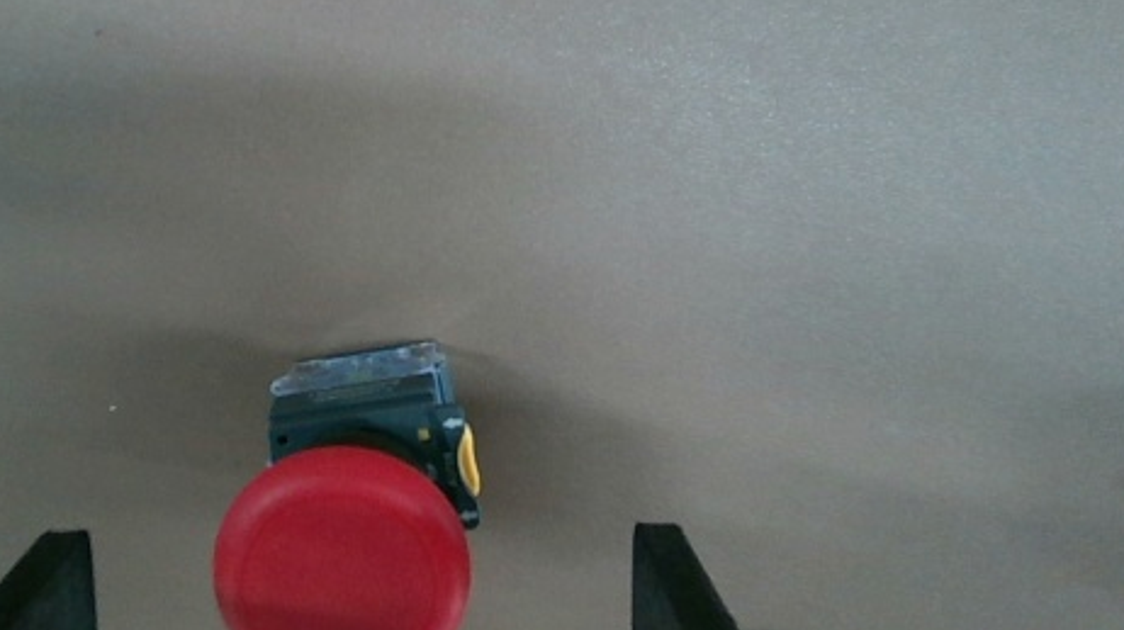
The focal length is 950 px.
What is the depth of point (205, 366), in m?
0.212
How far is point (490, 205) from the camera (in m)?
0.207
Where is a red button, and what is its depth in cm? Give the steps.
Pixel: (339, 555)
Opposite edges: (215, 571), (468, 571)
Apparent size = 468 − 215 = 253 px
True size ≈ 3.8 cm
Depth = focal length × true size ÷ apparent size = 950 × 3.8 ÷ 253 = 14.3 cm
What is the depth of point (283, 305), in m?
0.210
